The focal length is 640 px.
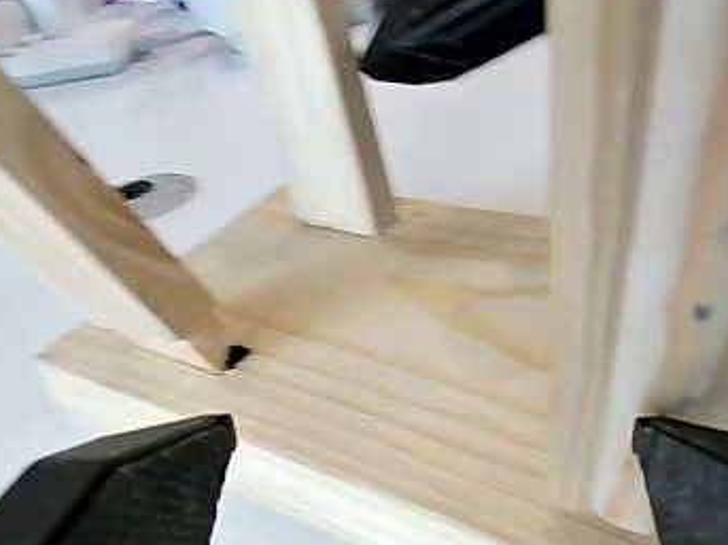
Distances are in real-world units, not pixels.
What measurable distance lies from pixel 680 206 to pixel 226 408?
130 mm

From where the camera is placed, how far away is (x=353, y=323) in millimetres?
194

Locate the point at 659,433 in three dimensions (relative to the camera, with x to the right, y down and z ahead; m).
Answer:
(0.041, 0.022, 0.084)

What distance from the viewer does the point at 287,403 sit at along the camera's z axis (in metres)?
0.17

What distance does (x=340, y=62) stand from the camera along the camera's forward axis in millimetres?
216

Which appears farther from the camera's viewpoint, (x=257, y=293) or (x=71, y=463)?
(x=257, y=293)

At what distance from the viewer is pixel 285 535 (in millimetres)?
166

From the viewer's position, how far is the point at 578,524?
0.12 metres

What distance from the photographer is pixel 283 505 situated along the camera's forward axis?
6.67 inches

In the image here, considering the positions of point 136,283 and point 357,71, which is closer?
point 136,283

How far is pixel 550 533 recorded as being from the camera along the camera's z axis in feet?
0.39

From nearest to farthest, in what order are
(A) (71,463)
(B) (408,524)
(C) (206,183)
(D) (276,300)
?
(A) (71,463) → (B) (408,524) → (D) (276,300) → (C) (206,183)

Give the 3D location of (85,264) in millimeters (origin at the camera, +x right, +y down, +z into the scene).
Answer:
(-62, -1, 154)

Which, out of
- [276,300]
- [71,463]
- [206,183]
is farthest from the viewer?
[206,183]

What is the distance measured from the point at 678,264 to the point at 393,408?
3.70 inches

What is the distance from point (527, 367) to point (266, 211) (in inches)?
5.61

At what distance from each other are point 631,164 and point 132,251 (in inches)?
4.73

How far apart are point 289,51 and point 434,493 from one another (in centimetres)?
14.7

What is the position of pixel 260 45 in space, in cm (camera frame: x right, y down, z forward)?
(-3.2, -7.0, 22.4)

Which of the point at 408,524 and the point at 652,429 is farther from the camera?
the point at 408,524

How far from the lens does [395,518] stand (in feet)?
0.45

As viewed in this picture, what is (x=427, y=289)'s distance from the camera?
20.3 centimetres

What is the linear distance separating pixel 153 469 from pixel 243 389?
0.336 feet
